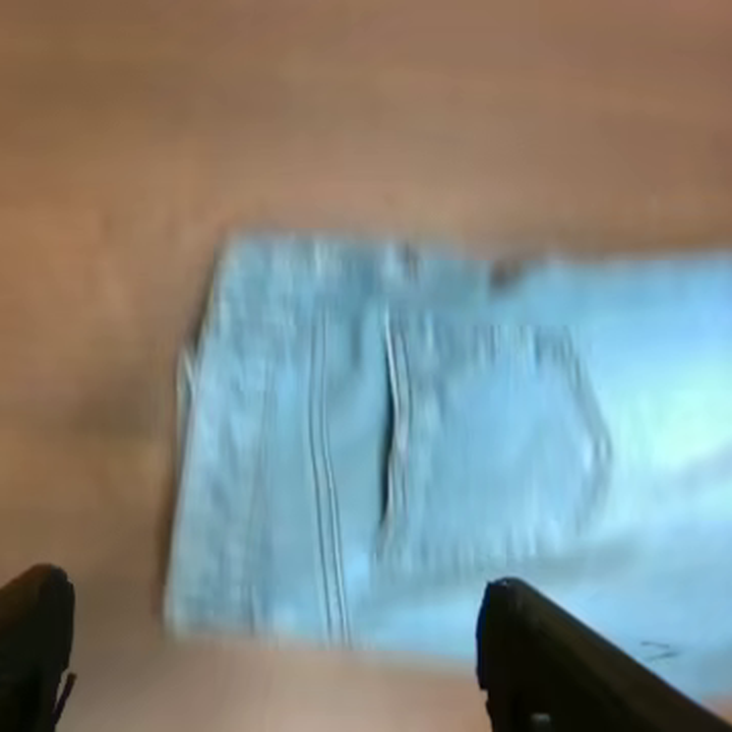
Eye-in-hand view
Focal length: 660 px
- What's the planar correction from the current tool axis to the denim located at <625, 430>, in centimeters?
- Right by 18.6 centimeters; down by 11.5 centimeters
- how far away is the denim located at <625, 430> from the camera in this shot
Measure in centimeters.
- ~35.5 centimeters
